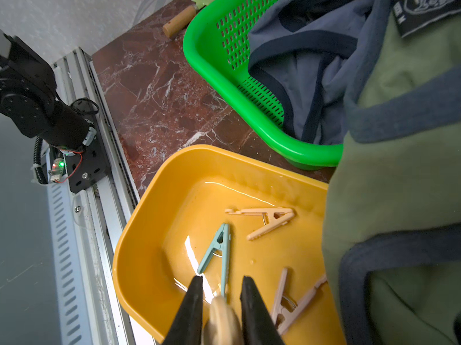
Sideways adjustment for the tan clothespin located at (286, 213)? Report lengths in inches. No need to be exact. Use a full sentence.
Lining my fingers up with the tan clothespin located at (286, 213) takes a sideways move of 3 inches right.
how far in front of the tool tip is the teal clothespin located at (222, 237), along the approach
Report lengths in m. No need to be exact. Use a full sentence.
The teal clothespin located at (222, 237) lies ahead of the gripper tips, along the gripper axis, by 0.11 metres.
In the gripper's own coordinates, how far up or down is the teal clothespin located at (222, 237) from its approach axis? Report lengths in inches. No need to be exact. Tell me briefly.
Go 3 inches down.
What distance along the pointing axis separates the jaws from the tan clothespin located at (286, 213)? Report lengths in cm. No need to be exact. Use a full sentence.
Depth-wise, along the approach, the tan clothespin located at (286, 213) lies in front of the fingers by 11 centimetres.
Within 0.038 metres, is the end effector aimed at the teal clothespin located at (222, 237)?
no
